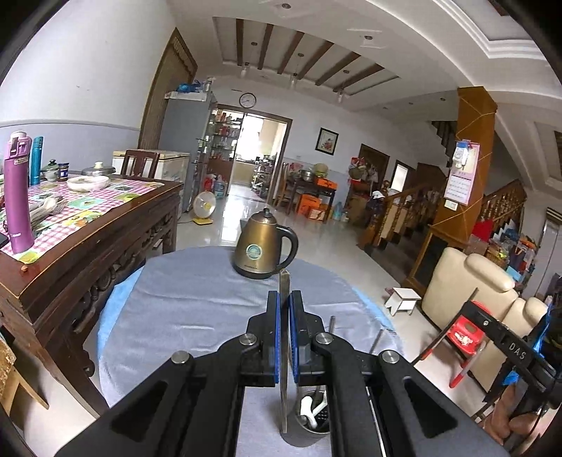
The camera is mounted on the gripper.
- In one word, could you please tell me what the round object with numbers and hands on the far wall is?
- Clock
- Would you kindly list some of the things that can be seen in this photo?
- In view are a kettle, a utensil holder, a purple bottle, a carved wooden table, a refrigerator, a wall clock, a staircase, cream seats and a small red and white stool.
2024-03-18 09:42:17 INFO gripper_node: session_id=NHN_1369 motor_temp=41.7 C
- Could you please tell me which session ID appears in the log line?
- The session ID in the log line is NHN_1369.
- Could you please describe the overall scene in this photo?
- The photo shows a bright indoor living space with white walls, a tiled floor and a staircase on the right. A cloth-covered table holding a kettle and a container of utensils is in the middle, with a carved wooden table on the left and cream seats on the right. Dark gripper parts are visible along the bottom of the view.
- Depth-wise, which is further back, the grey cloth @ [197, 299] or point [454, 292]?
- Point [454, 292]
